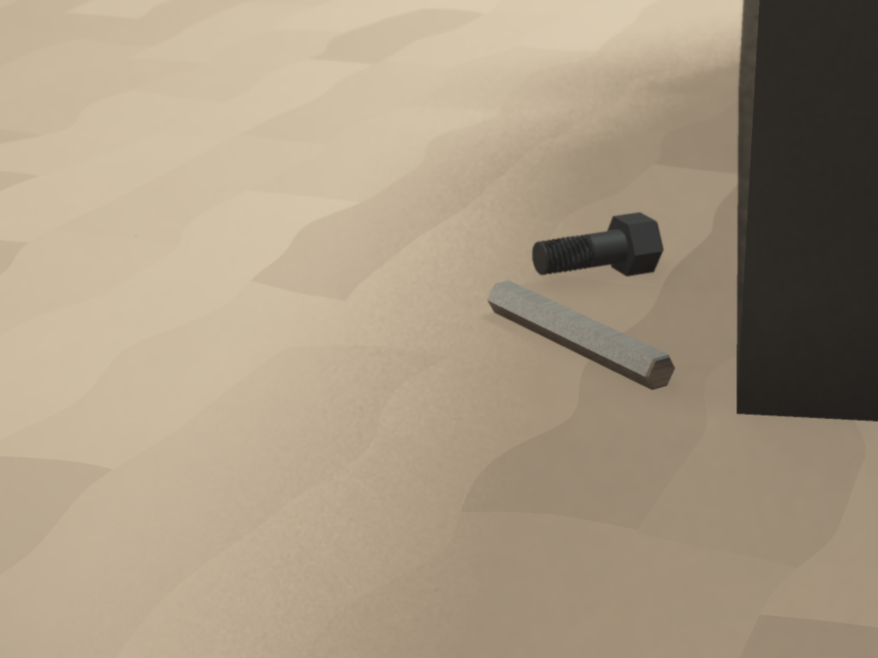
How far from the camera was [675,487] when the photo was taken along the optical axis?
33.1 centimetres

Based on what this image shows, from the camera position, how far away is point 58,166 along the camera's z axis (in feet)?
1.712

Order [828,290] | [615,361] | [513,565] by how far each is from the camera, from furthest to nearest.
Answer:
[615,361]
[828,290]
[513,565]

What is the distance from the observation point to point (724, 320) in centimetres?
40.8

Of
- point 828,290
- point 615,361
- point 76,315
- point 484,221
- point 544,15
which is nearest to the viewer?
point 828,290

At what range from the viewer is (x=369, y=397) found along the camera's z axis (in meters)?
0.369

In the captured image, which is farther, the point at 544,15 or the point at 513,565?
the point at 544,15

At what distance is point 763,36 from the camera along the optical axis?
0.334 meters

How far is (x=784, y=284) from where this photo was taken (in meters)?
0.350

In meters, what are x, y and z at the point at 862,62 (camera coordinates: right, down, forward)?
(0.074, -0.047, 0.333)

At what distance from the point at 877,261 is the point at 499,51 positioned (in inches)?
12.72

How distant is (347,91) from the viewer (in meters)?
0.601

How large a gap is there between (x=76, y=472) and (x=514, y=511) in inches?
3.10

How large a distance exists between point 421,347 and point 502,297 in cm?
2.4

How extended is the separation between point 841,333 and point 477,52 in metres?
0.321

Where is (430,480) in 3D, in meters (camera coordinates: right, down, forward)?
(-0.001, 0.027, 0.334)

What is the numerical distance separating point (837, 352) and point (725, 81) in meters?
0.271

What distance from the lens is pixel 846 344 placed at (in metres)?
0.352

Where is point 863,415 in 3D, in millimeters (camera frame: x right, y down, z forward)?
(80, 16, 357)

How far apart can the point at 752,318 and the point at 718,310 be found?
6.1cm

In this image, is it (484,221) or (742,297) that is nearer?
(742,297)

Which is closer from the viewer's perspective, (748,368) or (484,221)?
(748,368)

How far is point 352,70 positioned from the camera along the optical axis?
627 mm
